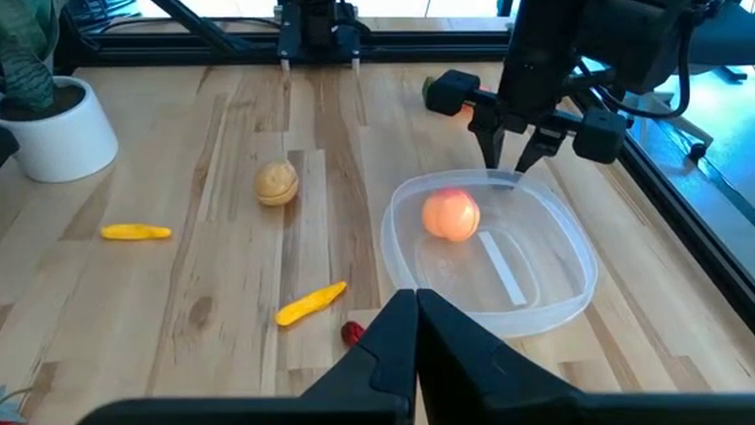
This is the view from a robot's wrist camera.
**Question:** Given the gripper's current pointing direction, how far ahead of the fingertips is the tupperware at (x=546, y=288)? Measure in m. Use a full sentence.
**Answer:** Projected onto the approach axis, the distance from the fingertips to the tupperware at (x=546, y=288) comes to 0.25 m.

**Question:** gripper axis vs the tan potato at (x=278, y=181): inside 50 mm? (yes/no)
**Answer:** no

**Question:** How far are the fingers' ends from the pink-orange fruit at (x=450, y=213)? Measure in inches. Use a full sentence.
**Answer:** The separation between the fingertips and the pink-orange fruit at (x=450, y=213) measures 12 in.

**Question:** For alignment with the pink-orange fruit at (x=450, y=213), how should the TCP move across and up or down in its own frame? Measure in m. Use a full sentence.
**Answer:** The sideways and vertical offset from the gripper's axis to the pink-orange fruit at (x=450, y=213) is 0.06 m to the right and 0.07 m down.

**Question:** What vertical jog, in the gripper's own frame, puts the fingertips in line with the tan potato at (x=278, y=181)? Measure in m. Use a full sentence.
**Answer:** For the arm to point straight at the tan potato at (x=278, y=181), its up/down shift in gripper coordinates is 0.05 m down.

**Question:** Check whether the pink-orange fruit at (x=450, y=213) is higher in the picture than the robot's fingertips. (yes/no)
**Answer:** Yes.

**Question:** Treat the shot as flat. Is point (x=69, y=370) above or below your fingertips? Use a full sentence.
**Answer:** In the shot, point (x=69, y=370) is below the fingertips.

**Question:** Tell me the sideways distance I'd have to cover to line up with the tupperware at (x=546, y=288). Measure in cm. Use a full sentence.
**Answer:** The lateral move that lines the hand up with the tupperware at (x=546, y=288) is 14 cm to the right.

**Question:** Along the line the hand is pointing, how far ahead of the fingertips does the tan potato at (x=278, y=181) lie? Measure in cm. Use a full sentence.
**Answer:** To be level with the tan potato at (x=278, y=181), the gripper must still advance 33 cm.

